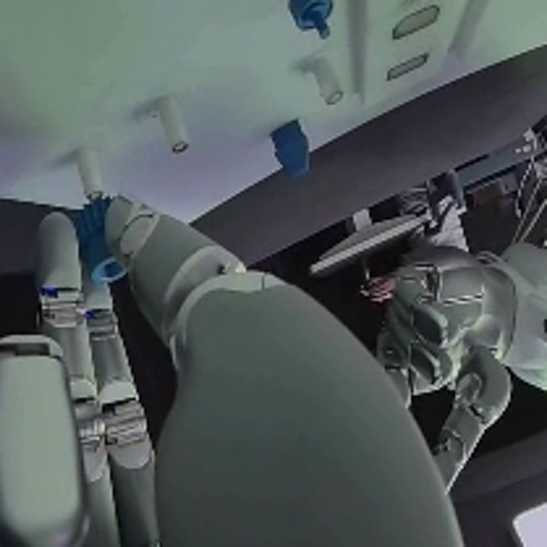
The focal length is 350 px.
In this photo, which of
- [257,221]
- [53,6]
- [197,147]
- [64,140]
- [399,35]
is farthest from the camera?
[257,221]

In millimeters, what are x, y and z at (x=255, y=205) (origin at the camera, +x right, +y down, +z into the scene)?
(-17, -55, 359)

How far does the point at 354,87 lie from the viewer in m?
0.206

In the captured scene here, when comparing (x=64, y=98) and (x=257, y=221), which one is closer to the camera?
(x=64, y=98)

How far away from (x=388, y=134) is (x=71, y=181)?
27.1cm

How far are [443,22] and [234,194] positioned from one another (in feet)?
0.604

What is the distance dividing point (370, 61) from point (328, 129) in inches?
3.25

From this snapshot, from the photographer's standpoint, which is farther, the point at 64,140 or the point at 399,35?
the point at 399,35

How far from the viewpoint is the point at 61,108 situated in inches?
4.31

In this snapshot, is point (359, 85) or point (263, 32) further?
point (359, 85)

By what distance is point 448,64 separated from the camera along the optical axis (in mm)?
217

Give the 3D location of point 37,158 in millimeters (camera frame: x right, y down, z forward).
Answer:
(-95, -43, 124)

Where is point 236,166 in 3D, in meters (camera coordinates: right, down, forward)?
(-0.023, -0.059, 0.239)

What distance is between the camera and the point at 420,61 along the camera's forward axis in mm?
185

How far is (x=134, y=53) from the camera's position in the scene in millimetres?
109

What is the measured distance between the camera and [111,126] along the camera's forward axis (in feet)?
0.448

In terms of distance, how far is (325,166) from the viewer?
1.091 ft

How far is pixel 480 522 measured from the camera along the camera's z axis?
6.525 feet

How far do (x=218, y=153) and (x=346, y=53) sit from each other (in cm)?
8.7

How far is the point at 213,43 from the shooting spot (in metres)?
0.125

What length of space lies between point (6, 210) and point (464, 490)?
3.051 m

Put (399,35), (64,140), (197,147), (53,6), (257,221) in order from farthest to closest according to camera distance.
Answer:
1. (257,221)
2. (197,147)
3. (399,35)
4. (64,140)
5. (53,6)

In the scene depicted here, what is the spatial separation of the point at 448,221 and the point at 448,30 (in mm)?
1429
